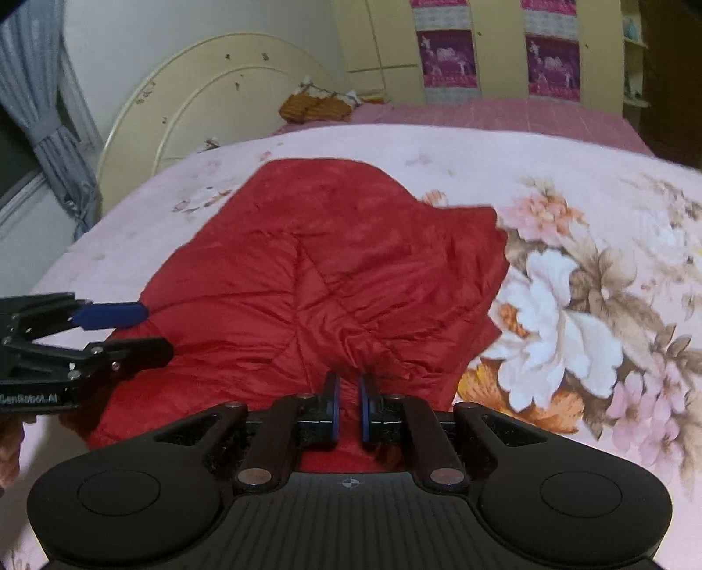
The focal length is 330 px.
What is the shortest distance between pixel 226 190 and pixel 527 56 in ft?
7.175

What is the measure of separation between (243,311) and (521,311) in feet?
0.579

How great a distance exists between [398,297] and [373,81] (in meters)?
2.471

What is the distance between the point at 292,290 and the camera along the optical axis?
0.474ft

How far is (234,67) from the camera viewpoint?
3.698 feet

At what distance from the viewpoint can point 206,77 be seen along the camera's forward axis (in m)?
1.016

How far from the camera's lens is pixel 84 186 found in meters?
0.697

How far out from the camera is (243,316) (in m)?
0.139

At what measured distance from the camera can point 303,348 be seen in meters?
0.133

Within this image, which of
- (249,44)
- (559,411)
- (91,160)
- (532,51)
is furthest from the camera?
(532,51)

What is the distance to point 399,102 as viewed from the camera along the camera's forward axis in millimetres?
2060

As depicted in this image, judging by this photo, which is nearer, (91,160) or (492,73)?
(91,160)

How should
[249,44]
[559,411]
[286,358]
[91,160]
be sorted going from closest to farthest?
[286,358], [559,411], [91,160], [249,44]

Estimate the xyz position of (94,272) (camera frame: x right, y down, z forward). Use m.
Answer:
(-0.377, -0.049, 0.365)

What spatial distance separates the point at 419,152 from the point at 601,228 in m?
0.251

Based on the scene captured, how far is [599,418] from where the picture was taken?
0.472 ft

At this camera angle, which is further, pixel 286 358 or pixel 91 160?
pixel 91 160

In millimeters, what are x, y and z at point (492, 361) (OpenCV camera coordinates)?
(84, 34, 188)

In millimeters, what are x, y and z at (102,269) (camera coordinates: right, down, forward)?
(-355, -52, 362)

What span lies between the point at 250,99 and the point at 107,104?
709mm

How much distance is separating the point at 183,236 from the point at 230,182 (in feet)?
0.445

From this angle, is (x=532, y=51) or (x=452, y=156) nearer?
(x=452, y=156)

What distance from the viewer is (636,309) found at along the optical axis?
18.2cm
